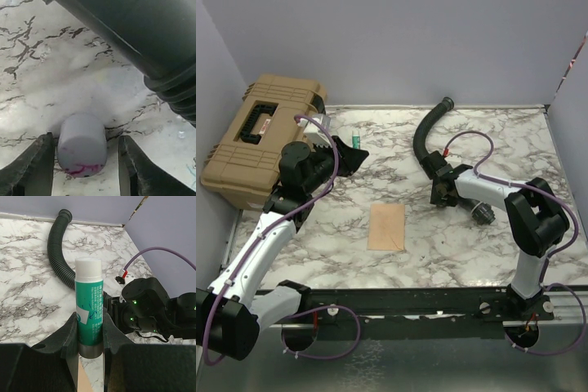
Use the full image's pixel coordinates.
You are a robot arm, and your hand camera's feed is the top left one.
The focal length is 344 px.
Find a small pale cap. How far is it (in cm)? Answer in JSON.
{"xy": [81, 140], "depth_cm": 13.5}
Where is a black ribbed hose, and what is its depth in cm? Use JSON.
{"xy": [192, 0], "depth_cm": 8.0}
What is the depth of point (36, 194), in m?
0.108
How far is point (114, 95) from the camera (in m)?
0.147
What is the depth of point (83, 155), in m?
0.135
